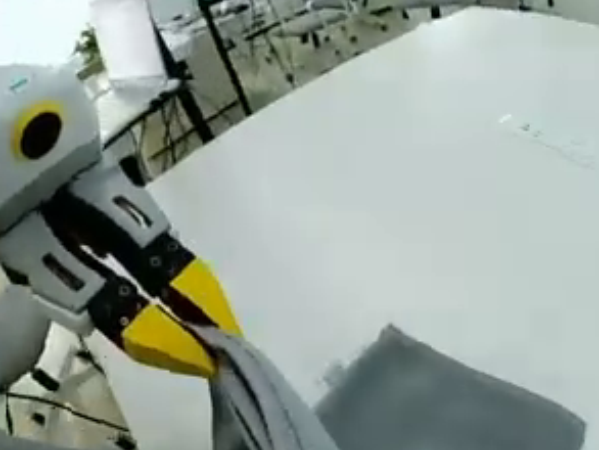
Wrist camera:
The distance between the lens and pixel x=405, y=115 is 26 in.
Looking at pixel x=82, y=170 and pixel x=360, y=367, what sits nearer the lens is pixel x=82, y=170.
The camera sees pixel x=11, y=97 at a depth of 6 in.
The z-distance from the camera to pixel x=342, y=72 is 35 in.
distance from pixel x=82, y=170 to pixel x=315, y=9 is roughly 134 in
